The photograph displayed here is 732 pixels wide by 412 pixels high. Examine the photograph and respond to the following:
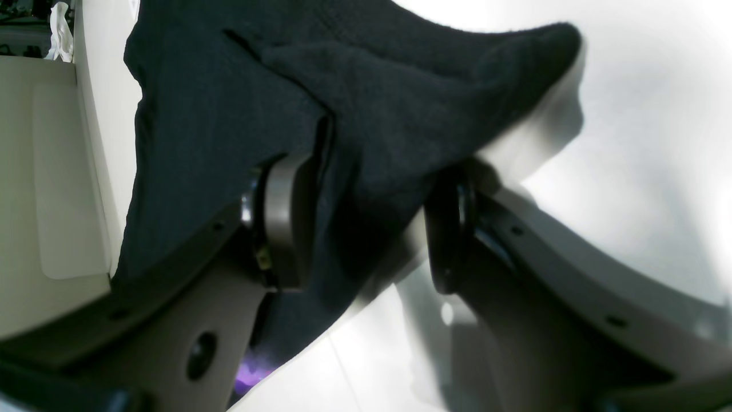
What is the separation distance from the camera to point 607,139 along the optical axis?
0.286 feet

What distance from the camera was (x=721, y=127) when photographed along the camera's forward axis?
73 millimetres

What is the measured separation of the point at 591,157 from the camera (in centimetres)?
9.0

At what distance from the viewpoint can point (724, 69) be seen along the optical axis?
7.2 cm

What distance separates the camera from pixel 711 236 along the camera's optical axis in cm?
7.5

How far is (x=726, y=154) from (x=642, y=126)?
0.059ft

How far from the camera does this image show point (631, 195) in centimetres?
8.5

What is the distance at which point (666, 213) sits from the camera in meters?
0.080

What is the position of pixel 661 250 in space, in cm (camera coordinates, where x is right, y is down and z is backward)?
(7.7, 1.2, -8.1)

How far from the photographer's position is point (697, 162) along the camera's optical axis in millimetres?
76

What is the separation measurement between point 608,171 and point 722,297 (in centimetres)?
3.9

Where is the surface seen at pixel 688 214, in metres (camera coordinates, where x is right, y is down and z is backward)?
(0.081, 0.002, -0.077)

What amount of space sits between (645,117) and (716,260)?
0.128 feet

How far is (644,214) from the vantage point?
0.273 ft

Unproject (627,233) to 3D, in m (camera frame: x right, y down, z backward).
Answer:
(0.072, 0.008, -0.086)
